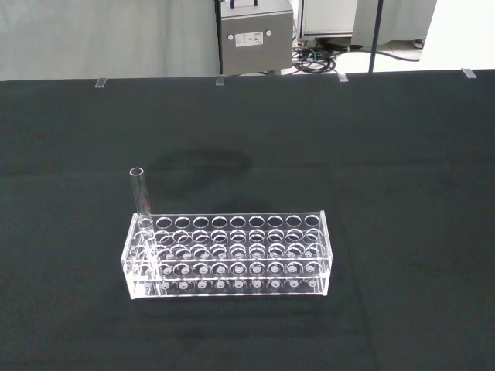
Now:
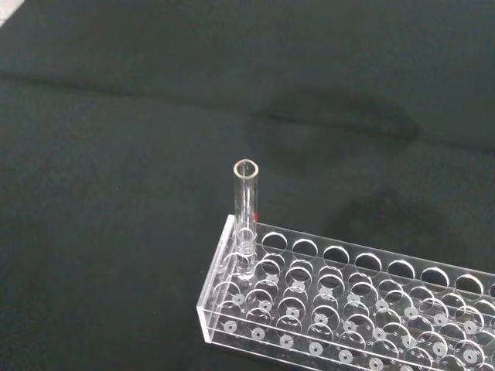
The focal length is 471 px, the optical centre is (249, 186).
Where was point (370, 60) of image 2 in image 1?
[219, 127]
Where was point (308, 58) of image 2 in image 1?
[177, 132]
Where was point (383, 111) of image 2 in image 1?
[230, 154]
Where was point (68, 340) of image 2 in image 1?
[37, 316]
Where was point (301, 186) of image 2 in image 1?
[182, 203]
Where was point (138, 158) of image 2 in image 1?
[67, 208]
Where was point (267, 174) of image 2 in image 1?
[159, 201]
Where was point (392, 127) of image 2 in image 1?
[236, 162]
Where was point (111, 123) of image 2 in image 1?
[43, 190]
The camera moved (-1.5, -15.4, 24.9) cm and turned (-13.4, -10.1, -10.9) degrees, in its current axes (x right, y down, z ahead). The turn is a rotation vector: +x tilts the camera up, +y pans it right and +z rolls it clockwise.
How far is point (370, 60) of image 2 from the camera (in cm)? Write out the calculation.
Same point in image 1: (219, 127)
Lens distortion: small
Without the rotation = (219, 127) rotated by (13.4, 10.1, 10.9) degrees = (326, 12)
Parallax in y = 12 - 60 = -48 px
Pixels from centre = 12 - 186 = -174 px
Depth = (focal length * move down - pixels from centre * move ahead) / parallax = (471 * (-15.4) - (-174) * 24.9) / (-48) = (-7253.4 - (-4332.6)) / (-48) = -2920.8 / (-48) = 60.9 cm
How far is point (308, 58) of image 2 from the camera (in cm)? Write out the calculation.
Same point in image 1: (177, 132)
Lens distortion: small
Without the rotation = (177, 132) rotated by (13.4, 10.1, 10.9) degrees = (282, 11)
Parallax in y = 11 - 58 = -47 px
Pixels from centre = 11 - 186 = -175 px
Depth = (focal length * move down - pixels from centre * move ahead) / parallax = (471 * (-15.4) - (-175) * 24.9) / (-47) = (-7253.4 - (-4357.5)) / (-47) = -2895.9 / (-47) = 61.6 cm
